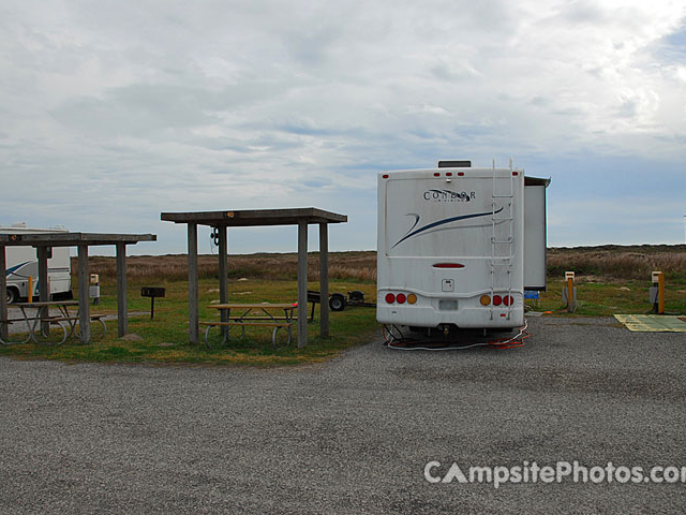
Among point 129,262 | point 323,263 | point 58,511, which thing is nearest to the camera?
point 58,511

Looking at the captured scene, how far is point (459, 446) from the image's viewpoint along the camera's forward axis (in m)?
4.90

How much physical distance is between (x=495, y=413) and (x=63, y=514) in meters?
3.74

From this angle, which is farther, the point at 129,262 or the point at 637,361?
the point at 129,262

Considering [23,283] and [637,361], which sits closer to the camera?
[637,361]

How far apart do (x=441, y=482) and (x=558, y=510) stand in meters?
0.77

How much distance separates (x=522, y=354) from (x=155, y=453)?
6.17m

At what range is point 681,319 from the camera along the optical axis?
46.2 ft

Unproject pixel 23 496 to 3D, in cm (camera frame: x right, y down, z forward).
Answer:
(-202, 150, 402)

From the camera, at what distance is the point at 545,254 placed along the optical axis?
11303mm

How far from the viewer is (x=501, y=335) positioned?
11.5 m

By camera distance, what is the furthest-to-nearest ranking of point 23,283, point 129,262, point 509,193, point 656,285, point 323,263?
point 129,262, point 23,283, point 656,285, point 323,263, point 509,193

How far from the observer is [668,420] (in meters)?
5.66

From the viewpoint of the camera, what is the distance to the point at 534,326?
42.1 ft

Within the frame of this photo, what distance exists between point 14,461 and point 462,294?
6518 millimetres

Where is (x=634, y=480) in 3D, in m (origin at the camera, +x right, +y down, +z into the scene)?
(1.92, 1.47, 4.20)

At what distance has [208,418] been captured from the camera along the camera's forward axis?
583 centimetres

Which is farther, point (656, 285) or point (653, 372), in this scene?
point (656, 285)

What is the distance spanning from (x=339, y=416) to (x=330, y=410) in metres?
0.26

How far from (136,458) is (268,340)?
6445 millimetres

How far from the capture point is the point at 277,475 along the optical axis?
14.3ft

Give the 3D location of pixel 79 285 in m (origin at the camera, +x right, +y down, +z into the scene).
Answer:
(-4.49, 0.48, 10.89)

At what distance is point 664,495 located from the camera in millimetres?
3938
